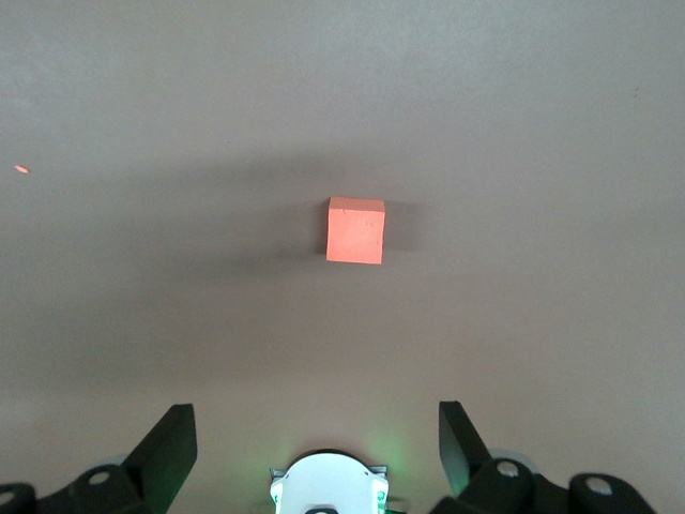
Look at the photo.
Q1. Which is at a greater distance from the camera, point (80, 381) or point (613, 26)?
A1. point (80, 381)

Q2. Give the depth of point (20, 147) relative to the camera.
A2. 48.0 centimeters

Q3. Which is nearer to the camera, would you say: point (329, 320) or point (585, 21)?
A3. point (585, 21)

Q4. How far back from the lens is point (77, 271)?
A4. 54.2 centimeters

